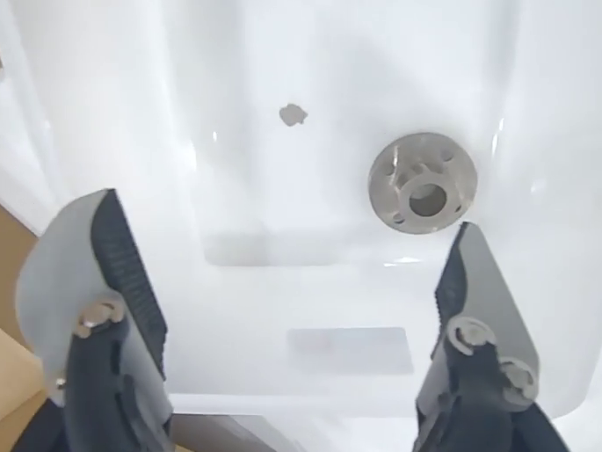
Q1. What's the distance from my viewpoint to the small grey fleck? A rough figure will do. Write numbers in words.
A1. twenty-one centimetres

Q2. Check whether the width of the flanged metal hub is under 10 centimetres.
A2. yes

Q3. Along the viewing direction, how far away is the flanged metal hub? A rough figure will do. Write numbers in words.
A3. twenty-one centimetres

